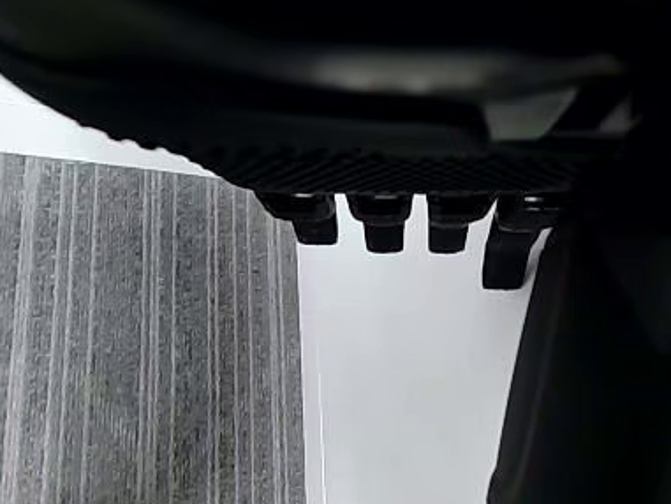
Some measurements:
### When you look at this picture and think about how far things are from the camera, which would you say is nearer, the spot at 272,184 or the spot at 182,474? Use a full sentence.
Between the spot at 272,184 and the spot at 182,474, the lens is nearest to the spot at 272,184.

